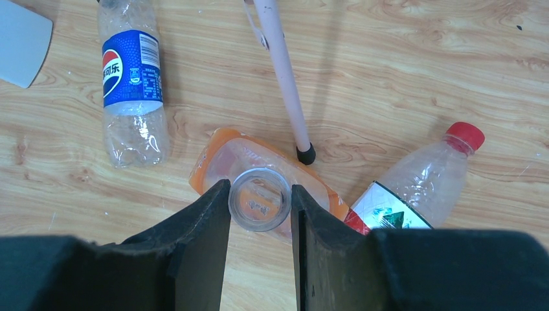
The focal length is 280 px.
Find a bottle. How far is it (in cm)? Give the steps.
Location: (134, 116)
Edges: (103, 84), (160, 79)
Apparent size = √((160 - 103)² + (84 - 79)²) = 57 px
True size ≈ 5.9 cm
Distance from the camera = focal length · true size / apparent size = 280 · 5.9 / 57 = 29.0 cm
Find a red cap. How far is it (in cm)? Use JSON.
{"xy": [462, 129], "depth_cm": 26.4}
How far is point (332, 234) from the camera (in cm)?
7.8
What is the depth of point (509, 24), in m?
0.304
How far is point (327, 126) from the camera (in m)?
0.314
